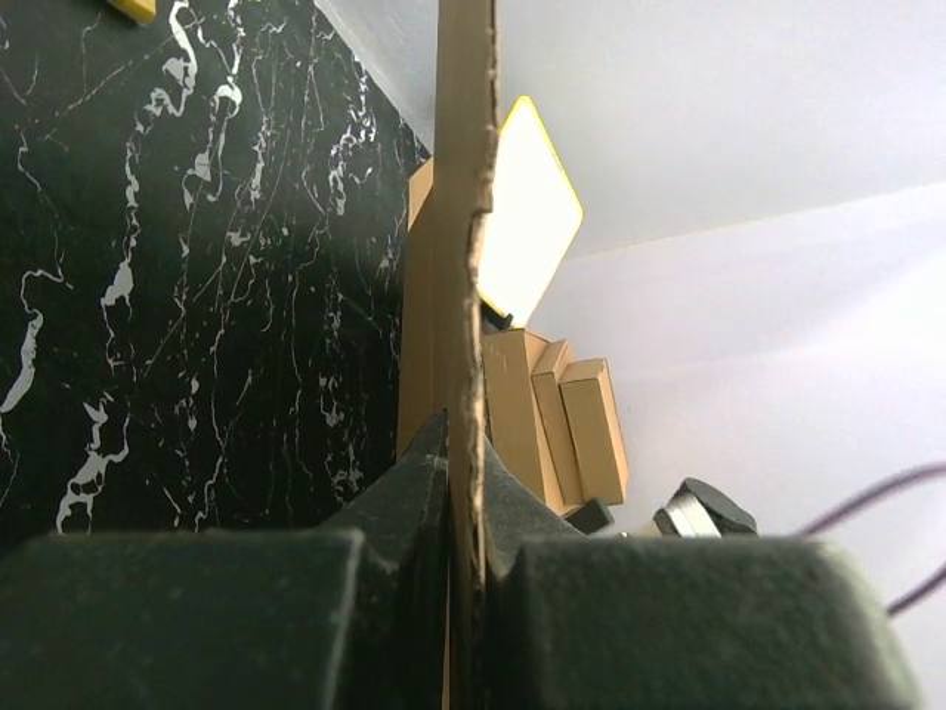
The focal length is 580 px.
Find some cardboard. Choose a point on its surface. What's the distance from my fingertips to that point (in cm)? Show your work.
Where the fingertips would meet: at (455, 432), depth: about 14.9 cm
Cardboard: at (556, 358), depth: about 80.2 cm
Forward = object depth - fingertip depth = 80.2 - 14.9 = 65.3 cm
Right of the fingertips: about 13.2 cm
Down from the fingertips: about -1.9 cm
Straight-line distance = sqrt(forward^2 + right^2 + down^2) = sqrt(65.3^2 + 13.2^2 + (-1.9)^2) = 66.6 cm
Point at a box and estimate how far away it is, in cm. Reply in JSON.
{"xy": [510, 351], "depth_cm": 77.7}
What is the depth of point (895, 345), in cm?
80.8
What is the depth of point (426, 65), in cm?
64.1
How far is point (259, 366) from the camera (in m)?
0.39
